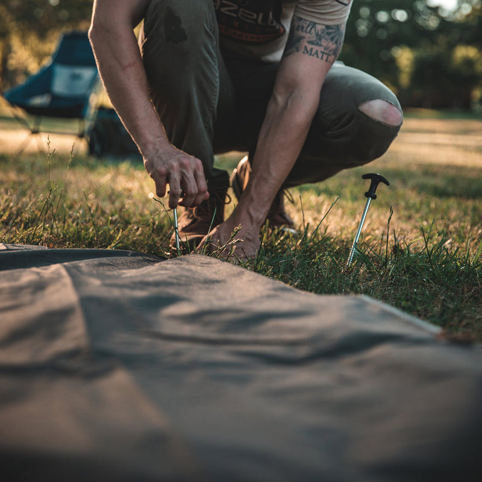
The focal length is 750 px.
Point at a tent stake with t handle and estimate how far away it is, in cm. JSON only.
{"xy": [369, 199], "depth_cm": 140.4}
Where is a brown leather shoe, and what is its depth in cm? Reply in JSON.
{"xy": [276, 204], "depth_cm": 165.7}
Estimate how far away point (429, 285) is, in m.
1.298
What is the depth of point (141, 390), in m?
0.847
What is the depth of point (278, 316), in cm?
94.8
